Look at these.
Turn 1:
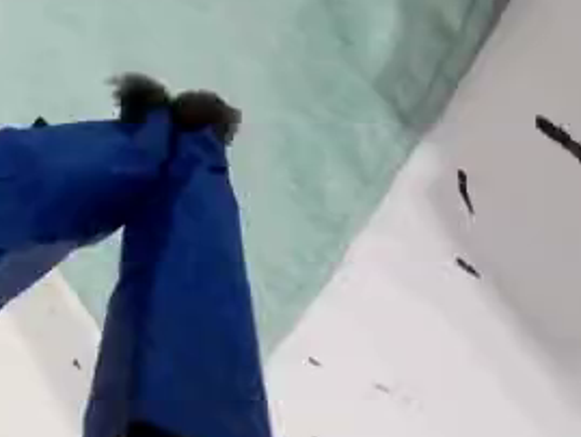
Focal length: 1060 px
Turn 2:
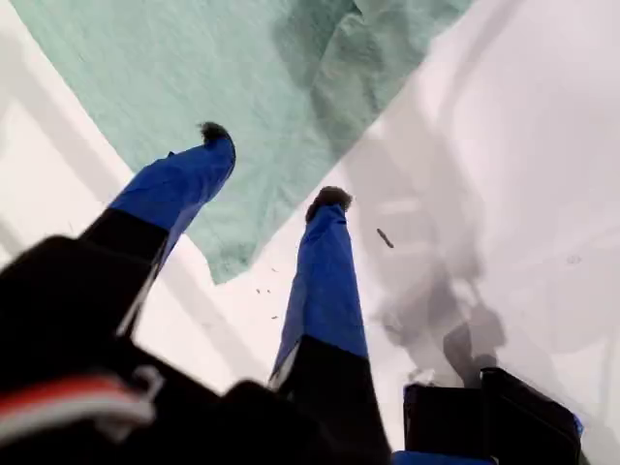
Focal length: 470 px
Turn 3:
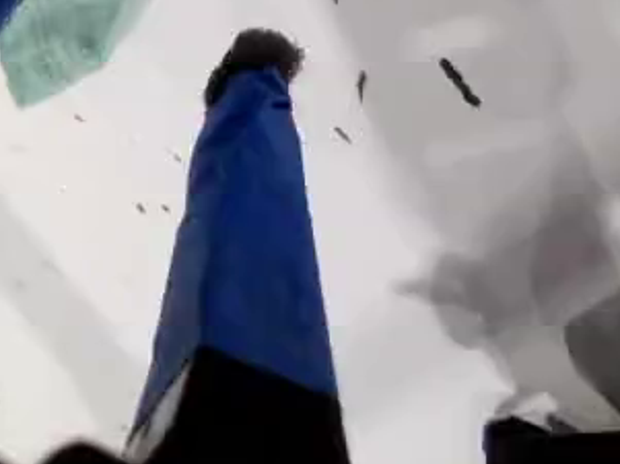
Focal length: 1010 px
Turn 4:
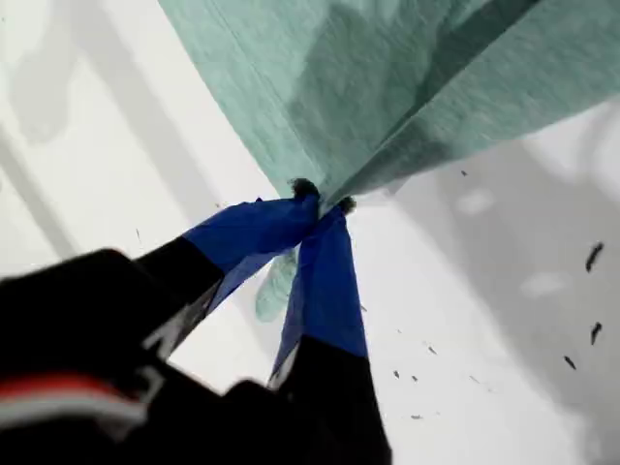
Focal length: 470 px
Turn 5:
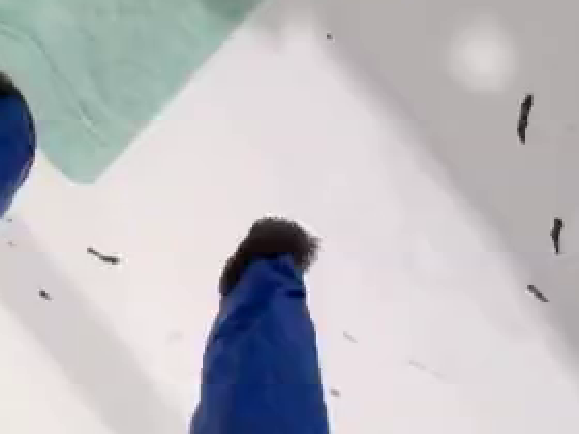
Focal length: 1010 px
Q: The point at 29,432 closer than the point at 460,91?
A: no
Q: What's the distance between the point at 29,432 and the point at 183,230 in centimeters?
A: Estimated: 11.7cm.
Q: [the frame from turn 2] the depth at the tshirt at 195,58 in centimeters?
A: Somewhere near 27.8cm.
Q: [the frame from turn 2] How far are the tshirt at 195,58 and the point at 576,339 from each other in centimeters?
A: Estimated: 27.9cm.
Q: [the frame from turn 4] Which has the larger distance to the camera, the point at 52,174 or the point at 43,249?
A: It's the point at 43,249.
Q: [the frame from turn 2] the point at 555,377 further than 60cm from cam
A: no
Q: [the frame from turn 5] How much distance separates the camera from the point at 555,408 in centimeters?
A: Its depth is about 27.0cm.
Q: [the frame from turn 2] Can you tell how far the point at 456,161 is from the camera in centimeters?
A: Maybe 25.4cm.
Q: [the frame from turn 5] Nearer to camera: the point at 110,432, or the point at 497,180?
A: Going with the point at 497,180.
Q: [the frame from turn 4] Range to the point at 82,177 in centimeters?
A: The camera is 30.2cm from the point at 82,177.
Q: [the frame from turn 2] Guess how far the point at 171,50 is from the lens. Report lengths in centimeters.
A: The camera is 28.2cm from the point at 171,50.
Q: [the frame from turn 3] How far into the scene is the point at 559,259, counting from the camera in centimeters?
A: It's roughly 28.6cm from the lens.
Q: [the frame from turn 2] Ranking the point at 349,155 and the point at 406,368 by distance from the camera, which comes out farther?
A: The point at 406,368 is more distant.
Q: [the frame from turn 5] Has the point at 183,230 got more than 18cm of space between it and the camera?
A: yes
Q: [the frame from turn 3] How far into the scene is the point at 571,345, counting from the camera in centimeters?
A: Estimated at 30.5cm.
